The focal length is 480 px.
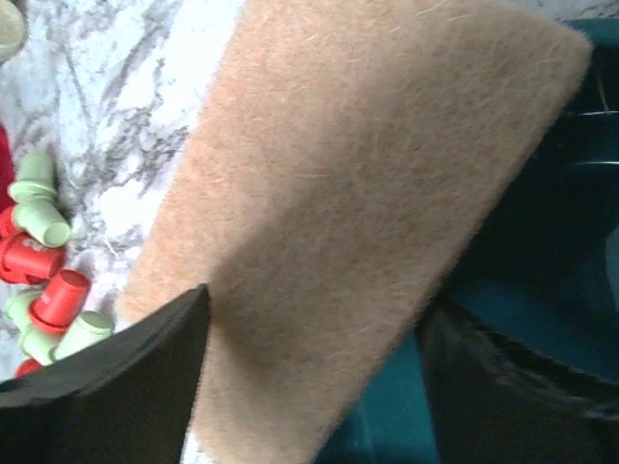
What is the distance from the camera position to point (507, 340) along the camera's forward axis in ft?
0.32

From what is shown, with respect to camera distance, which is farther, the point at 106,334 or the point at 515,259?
the point at 106,334

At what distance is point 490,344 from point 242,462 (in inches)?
3.37

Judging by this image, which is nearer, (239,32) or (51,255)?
(239,32)

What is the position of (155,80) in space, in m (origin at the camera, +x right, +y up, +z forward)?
(-0.106, 0.104, 0.330)

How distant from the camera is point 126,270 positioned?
337 mm

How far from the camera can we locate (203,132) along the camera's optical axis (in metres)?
0.16

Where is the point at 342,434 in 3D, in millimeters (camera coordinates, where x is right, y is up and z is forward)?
(13, -80, 186)

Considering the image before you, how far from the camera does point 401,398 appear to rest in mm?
182

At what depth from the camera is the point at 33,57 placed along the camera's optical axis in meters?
0.50

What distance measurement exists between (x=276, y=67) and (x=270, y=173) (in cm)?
3.0

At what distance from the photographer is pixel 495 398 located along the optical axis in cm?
7.9

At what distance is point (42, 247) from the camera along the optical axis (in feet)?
1.29

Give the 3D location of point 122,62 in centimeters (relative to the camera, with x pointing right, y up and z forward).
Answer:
(-14.2, 12.9, 36.5)

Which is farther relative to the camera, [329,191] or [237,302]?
[237,302]

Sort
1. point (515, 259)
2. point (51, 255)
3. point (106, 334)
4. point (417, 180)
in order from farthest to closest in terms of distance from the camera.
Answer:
point (51, 255) → point (106, 334) → point (515, 259) → point (417, 180)

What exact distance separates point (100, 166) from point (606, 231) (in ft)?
1.15

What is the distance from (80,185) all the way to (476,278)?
34.6cm

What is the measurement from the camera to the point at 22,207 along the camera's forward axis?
39.7cm

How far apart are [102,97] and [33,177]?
0.10 metres

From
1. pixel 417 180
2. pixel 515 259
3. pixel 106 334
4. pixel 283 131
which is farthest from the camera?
pixel 106 334

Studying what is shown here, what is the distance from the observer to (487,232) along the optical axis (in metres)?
0.16

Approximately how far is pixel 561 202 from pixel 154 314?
12.5 cm
